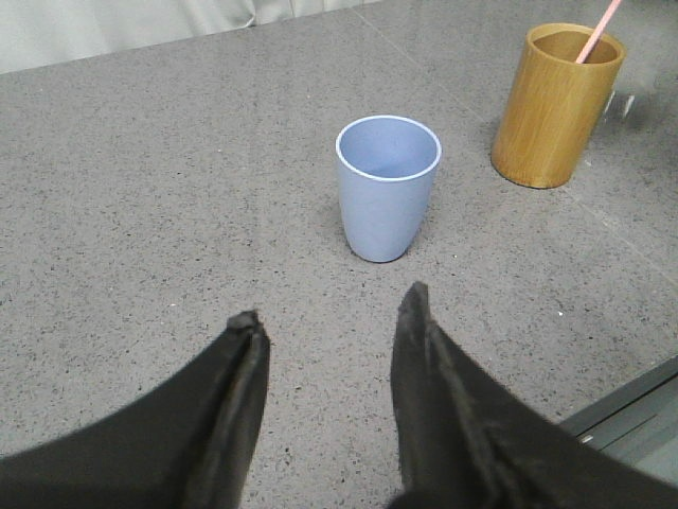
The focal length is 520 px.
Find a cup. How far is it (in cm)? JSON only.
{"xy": [558, 95], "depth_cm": 44.5}
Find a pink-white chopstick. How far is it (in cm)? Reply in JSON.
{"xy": [596, 34], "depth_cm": 46.1}
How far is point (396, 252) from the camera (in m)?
0.433
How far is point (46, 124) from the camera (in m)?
0.571
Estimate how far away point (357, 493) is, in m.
0.317
